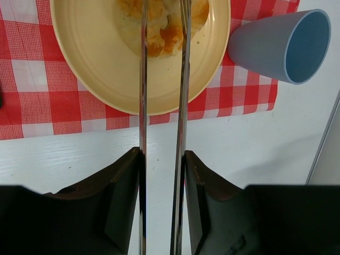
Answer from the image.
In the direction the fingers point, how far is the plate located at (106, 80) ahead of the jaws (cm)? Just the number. 10.4
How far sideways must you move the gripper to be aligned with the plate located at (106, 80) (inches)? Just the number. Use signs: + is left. 2.5
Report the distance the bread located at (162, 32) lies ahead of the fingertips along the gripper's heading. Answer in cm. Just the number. 14.0
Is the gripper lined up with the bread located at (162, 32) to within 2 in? Yes.
